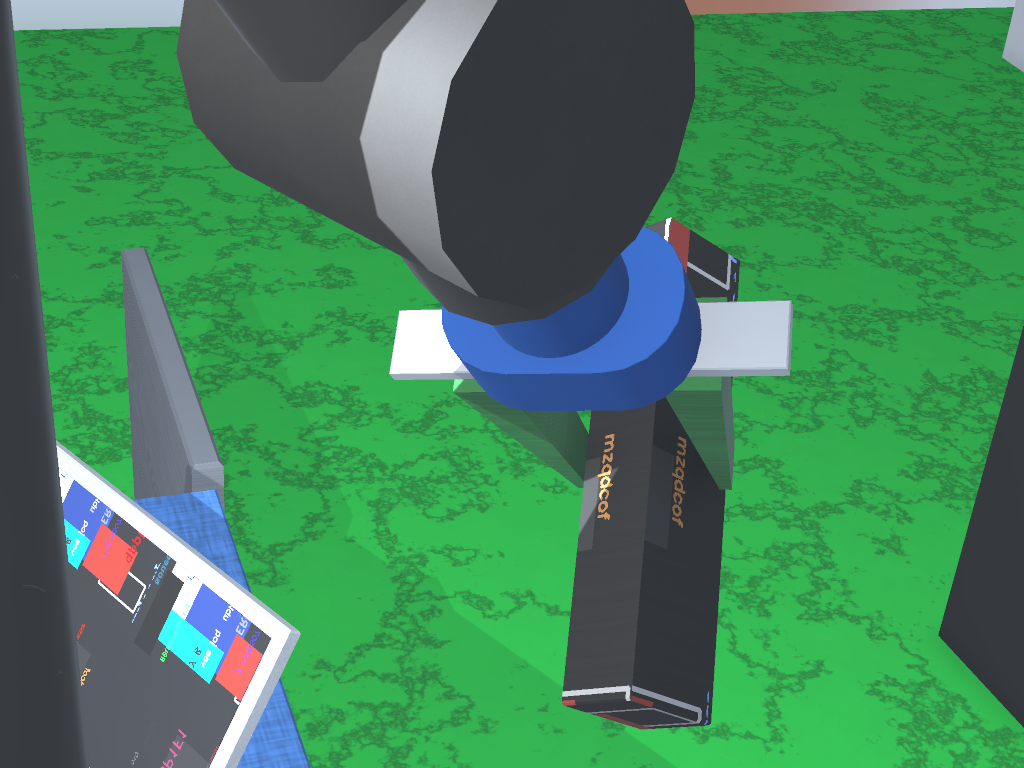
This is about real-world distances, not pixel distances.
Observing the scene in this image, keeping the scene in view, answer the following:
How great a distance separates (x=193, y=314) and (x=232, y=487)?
2.005 ft

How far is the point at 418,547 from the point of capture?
2.278 metres

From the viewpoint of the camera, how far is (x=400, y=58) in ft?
0.995

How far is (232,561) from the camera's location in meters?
1.060

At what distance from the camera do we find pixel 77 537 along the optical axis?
830 mm

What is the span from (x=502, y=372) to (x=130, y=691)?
419 mm

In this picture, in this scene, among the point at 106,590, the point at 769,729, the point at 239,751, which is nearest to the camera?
the point at 239,751

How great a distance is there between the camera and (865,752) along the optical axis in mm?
1959

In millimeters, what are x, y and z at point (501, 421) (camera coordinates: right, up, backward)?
(-4, -13, -518)

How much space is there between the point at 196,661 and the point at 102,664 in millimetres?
70

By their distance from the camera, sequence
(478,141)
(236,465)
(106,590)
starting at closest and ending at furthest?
(478,141)
(106,590)
(236,465)

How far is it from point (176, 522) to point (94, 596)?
285 millimetres

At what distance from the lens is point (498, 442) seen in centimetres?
256.3

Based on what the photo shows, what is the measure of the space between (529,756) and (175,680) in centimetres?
119.8

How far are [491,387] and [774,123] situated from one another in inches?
150.66

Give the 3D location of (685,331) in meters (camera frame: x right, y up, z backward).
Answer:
(0.052, 0.016, -0.449)

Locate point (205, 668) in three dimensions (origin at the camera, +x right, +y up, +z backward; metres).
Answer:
(-0.155, -0.144, -0.756)

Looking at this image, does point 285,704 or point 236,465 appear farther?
point 236,465

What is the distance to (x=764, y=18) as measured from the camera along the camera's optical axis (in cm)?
511.2

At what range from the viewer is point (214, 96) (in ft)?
1.152

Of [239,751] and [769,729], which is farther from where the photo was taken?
[769,729]

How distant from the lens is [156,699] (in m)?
0.771
